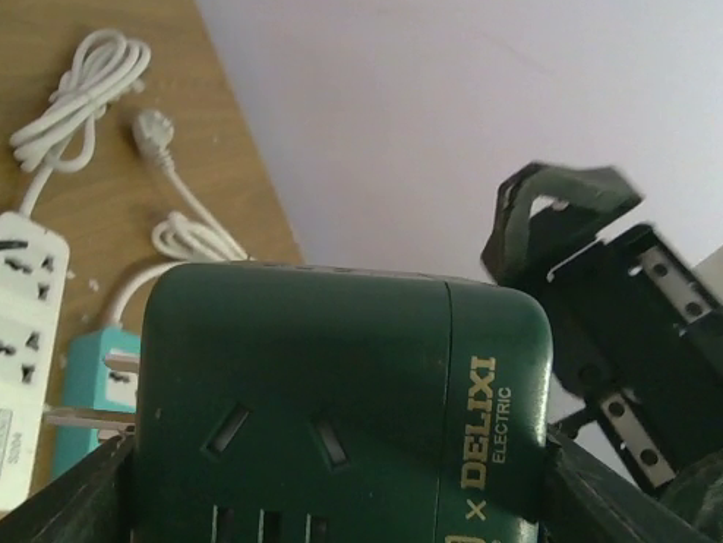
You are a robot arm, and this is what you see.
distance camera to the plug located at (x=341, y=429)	8 cm
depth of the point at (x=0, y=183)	35 cm
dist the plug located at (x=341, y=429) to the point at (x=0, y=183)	36 cm
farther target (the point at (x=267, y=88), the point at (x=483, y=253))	the point at (x=267, y=88)
